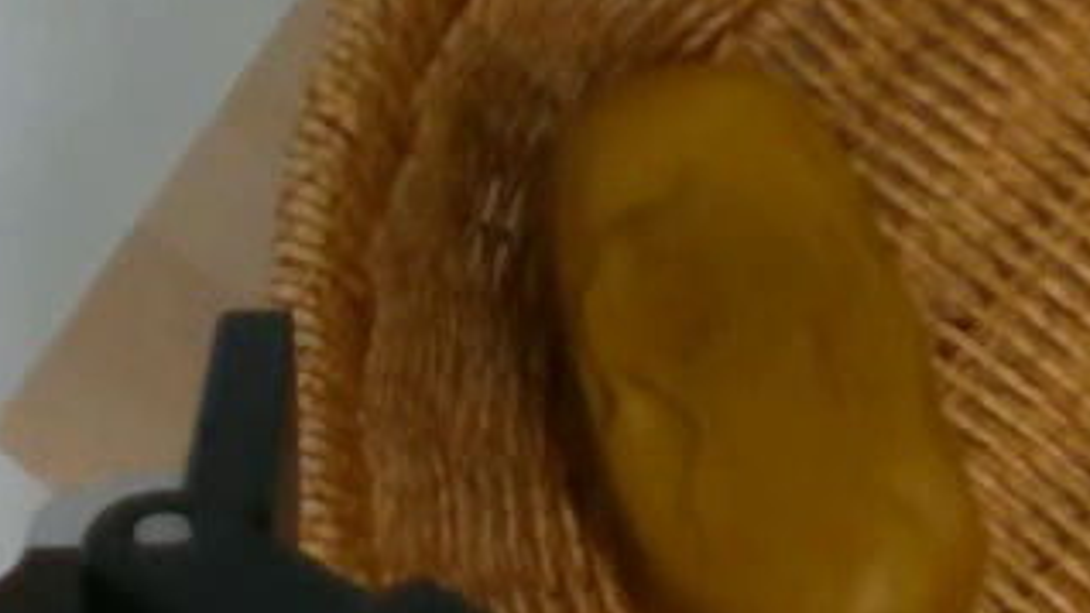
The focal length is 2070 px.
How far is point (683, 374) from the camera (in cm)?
28.1
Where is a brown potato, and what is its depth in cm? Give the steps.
Position in the image: (748, 368)
Endpoints: (576, 435), (924, 330)
Size in the image = √((924 − 576)² + (435 − 330)²) = 363 px
True size ≈ 5.0 cm
Depth = focal length × true size ÷ size in the image = 2070 × 5.0 ÷ 363 = 28.5 cm
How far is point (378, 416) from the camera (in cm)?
29.9
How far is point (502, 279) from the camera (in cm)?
33.6
